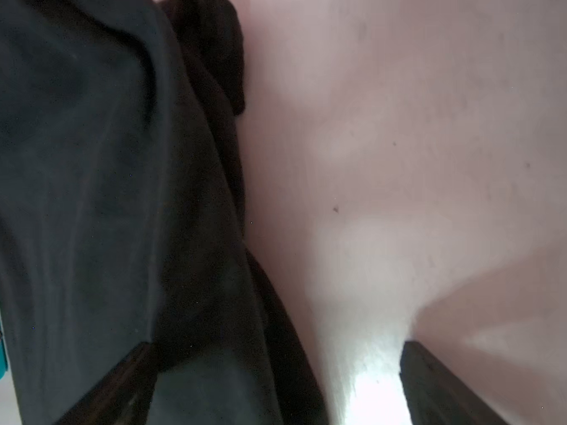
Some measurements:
please estimate depth for the spot at (421, 50)
a. 6 centimetres b. 4 centimetres c. 9 centimetres
c
Is the spot at (155, 263) nearer to the camera than the spot at (544, 61), or the other way round?
a. the spot at (544, 61) b. the spot at (155, 263)
a
How far is the spot at (421, 50) to the spot at (398, 76) (centimetres)? A rough figure will do.
1 centimetre.
From the camera, how far is the spot at (204, 362)?
a. 21 centimetres b. 5 centimetres c. 10 centimetres
c
Tell me the distance from the viewpoint to the spot at (480, 175).
a. 4 centimetres b. 8 centimetres
b
